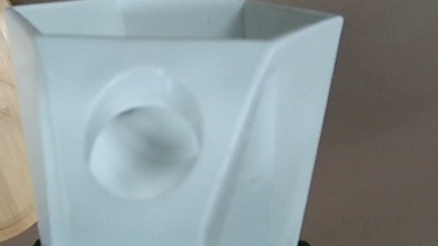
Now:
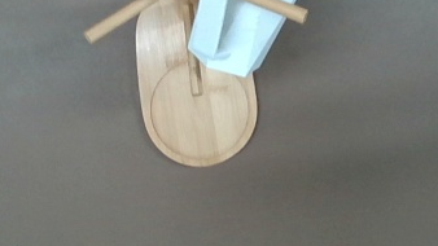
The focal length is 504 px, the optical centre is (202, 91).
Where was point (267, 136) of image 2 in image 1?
hidden
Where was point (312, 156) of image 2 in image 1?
hidden
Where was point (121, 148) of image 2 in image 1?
out of view
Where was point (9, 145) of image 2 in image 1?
out of view
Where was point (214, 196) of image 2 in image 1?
out of view
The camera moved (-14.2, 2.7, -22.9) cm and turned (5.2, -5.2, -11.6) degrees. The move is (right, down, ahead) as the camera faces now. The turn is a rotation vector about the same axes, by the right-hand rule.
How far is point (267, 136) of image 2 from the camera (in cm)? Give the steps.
Match in image 1: hidden, so can't triangulate
Depth ≈ 61.9 cm
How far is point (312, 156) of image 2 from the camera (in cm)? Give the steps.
Match in image 1: hidden, so can't triangulate
Depth ≈ 62.2 cm
